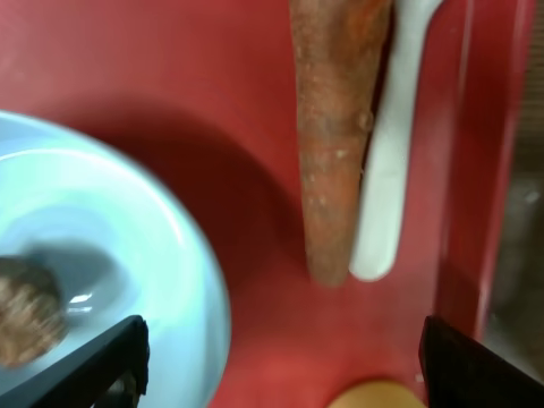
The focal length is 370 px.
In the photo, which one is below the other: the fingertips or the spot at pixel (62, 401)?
The spot at pixel (62, 401).
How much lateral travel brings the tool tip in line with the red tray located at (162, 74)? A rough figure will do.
Left by 4 centimeters.
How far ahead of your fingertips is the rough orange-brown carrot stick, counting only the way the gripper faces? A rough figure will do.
4 centimeters.
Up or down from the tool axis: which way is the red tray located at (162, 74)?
Up.
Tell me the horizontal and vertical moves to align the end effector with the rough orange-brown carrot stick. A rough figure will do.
Right by 2 centimeters, up by 7 centimeters.
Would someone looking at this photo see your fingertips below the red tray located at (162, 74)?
Yes.
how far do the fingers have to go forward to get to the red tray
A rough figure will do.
6 centimeters.
